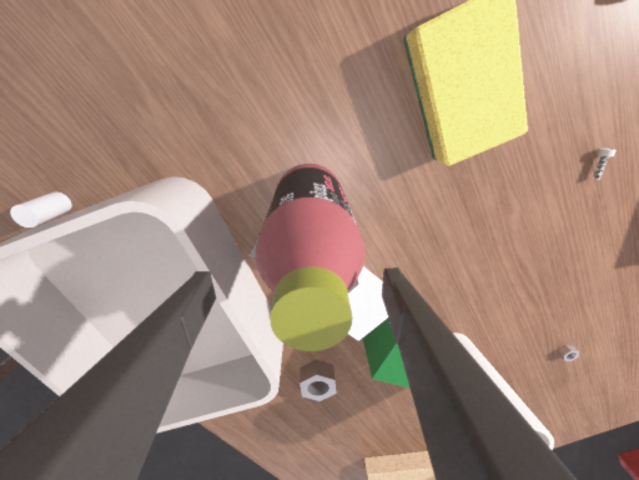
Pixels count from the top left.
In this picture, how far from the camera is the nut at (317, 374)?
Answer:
0.299 metres or so.
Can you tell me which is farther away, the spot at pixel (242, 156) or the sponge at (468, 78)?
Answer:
The farther one is the spot at pixel (242, 156).
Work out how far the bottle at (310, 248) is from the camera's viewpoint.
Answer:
It's 0.115 metres away.
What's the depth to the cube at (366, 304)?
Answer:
About 0.230 metres.
